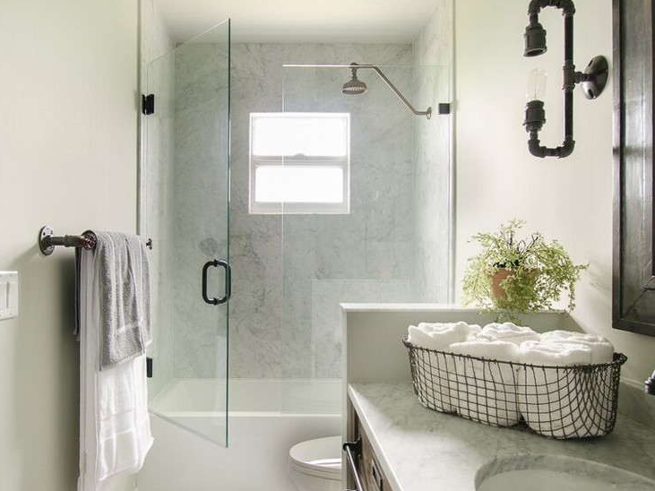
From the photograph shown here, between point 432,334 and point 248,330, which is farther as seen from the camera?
point 248,330

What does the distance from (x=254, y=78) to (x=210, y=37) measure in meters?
1.14

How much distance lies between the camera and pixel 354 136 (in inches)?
98.3

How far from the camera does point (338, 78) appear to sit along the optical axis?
2512 millimetres

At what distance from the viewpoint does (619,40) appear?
1.11m

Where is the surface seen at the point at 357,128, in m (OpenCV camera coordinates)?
(0.15, -0.56, 2.50)

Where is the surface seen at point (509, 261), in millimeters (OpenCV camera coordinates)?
(464, 41, 1292)

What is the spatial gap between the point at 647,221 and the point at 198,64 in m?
1.88

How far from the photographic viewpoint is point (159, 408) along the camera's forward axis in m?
2.30

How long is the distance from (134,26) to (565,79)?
2.00m

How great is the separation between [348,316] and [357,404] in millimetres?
241

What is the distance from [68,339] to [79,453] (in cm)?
39

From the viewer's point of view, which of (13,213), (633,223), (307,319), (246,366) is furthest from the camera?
(246,366)

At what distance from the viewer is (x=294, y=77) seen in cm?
252

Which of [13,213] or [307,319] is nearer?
[13,213]

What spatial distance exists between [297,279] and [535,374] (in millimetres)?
1666

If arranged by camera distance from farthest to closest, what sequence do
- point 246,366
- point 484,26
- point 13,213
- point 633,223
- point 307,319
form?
point 246,366, point 307,319, point 484,26, point 13,213, point 633,223

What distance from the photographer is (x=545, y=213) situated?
59.4 inches

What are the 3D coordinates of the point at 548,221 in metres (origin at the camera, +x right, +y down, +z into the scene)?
(0.65, -0.07, 1.49)

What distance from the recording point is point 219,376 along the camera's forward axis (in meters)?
2.14

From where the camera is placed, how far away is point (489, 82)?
6.54 ft

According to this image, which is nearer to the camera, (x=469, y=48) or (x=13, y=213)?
(x=13, y=213)

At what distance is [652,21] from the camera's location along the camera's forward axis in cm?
100
